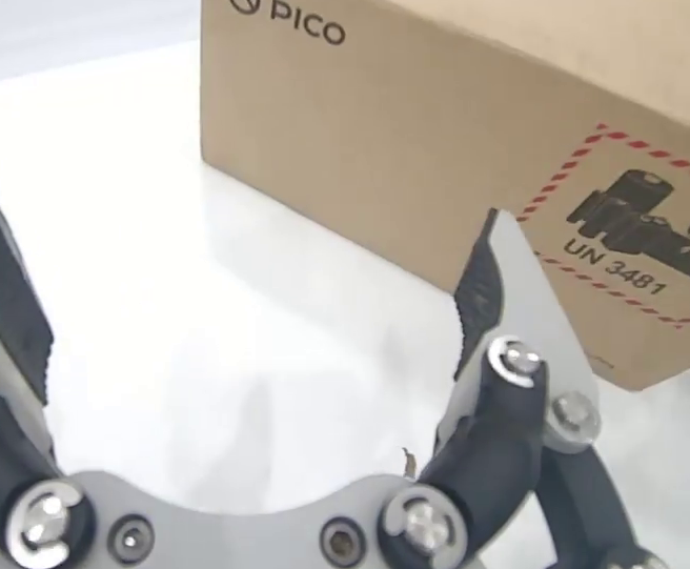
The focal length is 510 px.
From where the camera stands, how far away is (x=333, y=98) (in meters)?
0.246

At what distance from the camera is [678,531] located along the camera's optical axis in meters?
0.301

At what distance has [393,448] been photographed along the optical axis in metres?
0.285

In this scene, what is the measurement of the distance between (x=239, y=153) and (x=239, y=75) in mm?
63

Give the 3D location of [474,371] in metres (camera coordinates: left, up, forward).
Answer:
(-0.021, -0.014, 0.095)

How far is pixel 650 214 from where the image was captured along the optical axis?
0.234 m

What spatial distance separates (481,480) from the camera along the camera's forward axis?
0.077 metres

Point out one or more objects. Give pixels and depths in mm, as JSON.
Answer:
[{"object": "box", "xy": [496, 54], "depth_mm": 201}]

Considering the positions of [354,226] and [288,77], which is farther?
[354,226]

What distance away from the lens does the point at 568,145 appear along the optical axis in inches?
8.75

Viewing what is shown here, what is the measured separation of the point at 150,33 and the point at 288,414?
1.408 m

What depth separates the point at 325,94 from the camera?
246 mm

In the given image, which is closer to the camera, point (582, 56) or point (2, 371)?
point (2, 371)

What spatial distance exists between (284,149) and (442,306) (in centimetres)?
13.5

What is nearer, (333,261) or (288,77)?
(288,77)

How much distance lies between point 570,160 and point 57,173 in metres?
0.297

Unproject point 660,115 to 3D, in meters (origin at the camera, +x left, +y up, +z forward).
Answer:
(-0.116, 0.063, 0.199)

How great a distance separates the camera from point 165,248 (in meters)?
0.301
